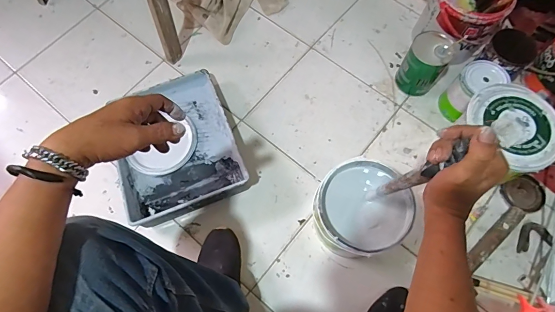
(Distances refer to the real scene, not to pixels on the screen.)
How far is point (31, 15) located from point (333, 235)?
121.0 centimetres

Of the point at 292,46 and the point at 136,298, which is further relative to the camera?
the point at 292,46

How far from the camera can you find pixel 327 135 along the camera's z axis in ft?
2.956

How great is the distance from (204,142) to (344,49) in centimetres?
49.4

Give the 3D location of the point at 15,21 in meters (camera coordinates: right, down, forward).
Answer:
(-0.861, -0.443, 1.114)

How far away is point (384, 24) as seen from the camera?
1029mm

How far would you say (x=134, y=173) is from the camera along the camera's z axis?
842mm

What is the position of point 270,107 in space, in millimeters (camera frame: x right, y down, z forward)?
(-19, -133, 933)

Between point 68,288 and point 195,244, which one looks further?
point 195,244

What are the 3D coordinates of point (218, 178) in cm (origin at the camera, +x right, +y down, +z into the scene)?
(-15.2, 5.8, 87.0)

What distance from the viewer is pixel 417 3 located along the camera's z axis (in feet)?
3.433

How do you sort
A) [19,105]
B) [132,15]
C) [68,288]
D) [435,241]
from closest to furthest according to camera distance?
[68,288], [435,241], [19,105], [132,15]

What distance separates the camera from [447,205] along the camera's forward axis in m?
0.374

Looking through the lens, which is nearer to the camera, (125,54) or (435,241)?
(435,241)

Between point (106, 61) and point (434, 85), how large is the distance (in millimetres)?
969

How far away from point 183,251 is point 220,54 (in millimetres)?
575

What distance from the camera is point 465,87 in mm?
786

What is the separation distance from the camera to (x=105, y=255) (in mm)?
363

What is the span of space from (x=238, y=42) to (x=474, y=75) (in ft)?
2.127

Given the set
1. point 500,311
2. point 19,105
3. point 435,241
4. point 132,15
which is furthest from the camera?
point 132,15

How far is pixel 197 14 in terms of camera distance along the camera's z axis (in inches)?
41.03

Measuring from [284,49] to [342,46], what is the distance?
0.566 feet

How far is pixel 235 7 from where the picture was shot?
1068 mm
